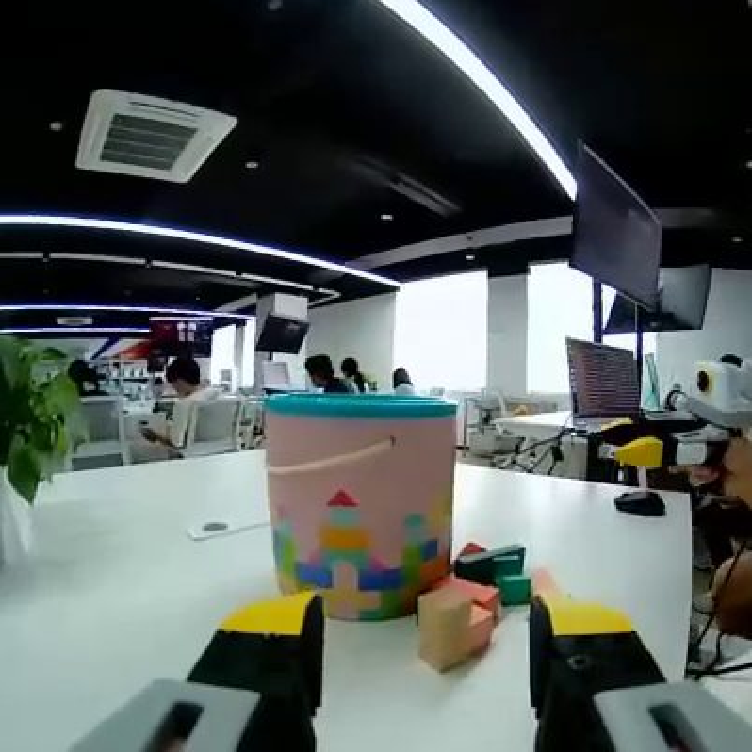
For the bucket, the width is 0.172 metres.
Seen from the camera, the bucket lies at a depth of 0.319 metres.
